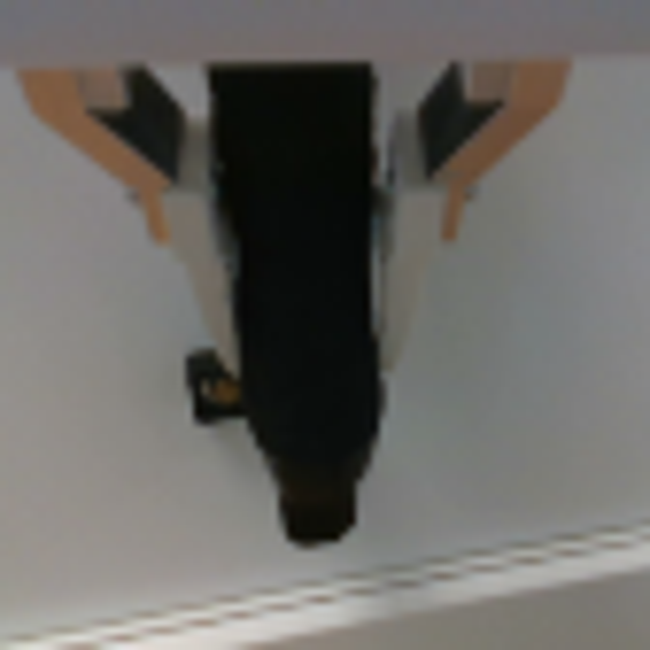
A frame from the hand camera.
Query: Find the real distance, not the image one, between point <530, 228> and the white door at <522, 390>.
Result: 6.0 cm.
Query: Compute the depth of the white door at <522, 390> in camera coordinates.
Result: 27.5 cm.
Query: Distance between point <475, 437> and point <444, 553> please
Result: 5.1 cm.
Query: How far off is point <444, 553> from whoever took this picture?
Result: 30.1 cm.
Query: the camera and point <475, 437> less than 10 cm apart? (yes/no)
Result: No.
